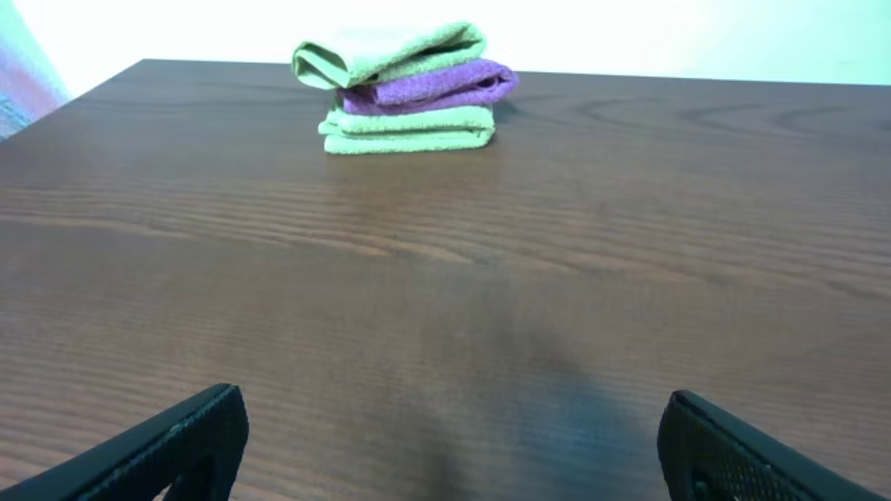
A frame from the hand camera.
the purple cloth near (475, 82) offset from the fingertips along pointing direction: 0.368m.
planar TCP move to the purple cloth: 0.024m right, then 0.029m up.
